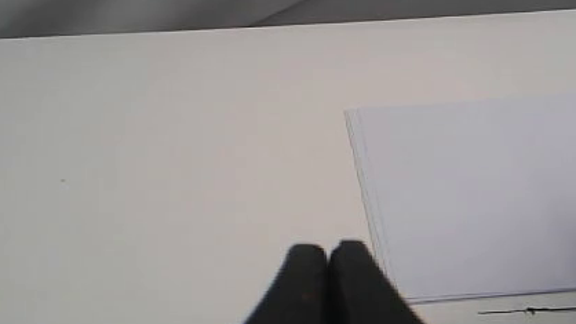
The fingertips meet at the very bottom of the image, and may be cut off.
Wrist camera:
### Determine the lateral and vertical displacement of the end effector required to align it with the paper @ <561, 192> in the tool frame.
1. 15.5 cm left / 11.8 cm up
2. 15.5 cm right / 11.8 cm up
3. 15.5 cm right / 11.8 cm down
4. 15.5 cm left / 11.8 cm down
3.

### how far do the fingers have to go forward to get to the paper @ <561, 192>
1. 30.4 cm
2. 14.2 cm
1.

